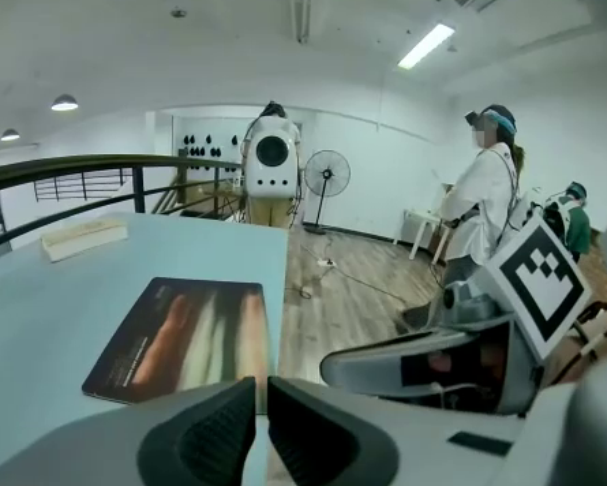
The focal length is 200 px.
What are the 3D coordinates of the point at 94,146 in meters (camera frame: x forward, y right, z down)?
(3.486, -5.115, -2.809)

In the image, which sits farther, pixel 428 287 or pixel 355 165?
pixel 355 165

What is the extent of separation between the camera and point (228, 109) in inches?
177.39

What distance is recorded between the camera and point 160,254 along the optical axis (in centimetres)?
39.0

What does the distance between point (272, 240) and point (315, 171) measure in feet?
10.648

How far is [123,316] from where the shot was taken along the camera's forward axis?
19.6 cm

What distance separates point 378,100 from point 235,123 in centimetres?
361.6

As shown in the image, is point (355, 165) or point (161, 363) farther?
point (355, 165)

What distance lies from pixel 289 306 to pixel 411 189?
3.548m

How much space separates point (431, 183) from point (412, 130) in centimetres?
104.4

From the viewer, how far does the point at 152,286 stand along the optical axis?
0.275 meters

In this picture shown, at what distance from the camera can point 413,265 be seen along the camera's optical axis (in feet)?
10.557

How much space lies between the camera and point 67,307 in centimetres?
16.7

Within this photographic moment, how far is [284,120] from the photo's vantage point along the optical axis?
1368mm

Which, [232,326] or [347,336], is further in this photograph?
[347,336]

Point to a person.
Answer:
(487, 197)

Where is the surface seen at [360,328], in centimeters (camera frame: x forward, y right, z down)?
(152.1, 46.3, 64.2)

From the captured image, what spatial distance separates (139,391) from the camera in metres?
0.119
